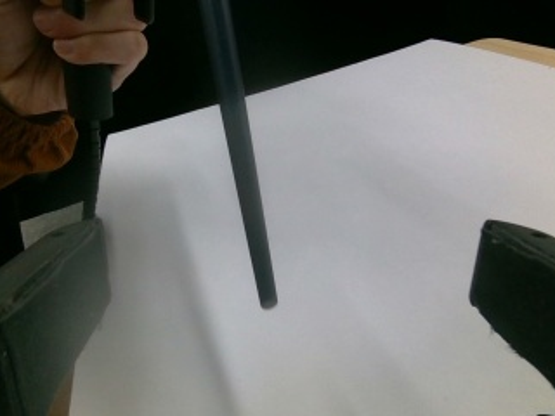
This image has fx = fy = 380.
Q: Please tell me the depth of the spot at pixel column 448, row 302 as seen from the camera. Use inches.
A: 8.4 in.
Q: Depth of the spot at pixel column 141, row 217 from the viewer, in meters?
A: 0.328 m.
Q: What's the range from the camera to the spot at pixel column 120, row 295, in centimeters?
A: 25.6 cm.
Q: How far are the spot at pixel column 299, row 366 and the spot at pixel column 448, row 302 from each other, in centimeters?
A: 8.9 cm.
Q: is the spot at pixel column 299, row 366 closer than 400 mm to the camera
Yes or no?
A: Yes.
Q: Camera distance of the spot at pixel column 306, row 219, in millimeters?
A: 289 mm.
